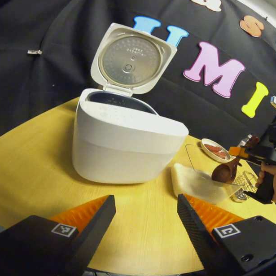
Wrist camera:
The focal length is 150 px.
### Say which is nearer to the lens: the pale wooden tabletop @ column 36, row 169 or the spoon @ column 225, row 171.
The pale wooden tabletop

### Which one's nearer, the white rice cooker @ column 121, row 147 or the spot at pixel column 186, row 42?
The white rice cooker @ column 121, row 147

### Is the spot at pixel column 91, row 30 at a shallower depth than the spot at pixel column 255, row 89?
Yep

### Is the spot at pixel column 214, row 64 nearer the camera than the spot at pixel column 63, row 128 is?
Nope

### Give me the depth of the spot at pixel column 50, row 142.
350 millimetres

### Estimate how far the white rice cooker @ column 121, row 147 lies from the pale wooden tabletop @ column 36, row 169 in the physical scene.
216 millimetres

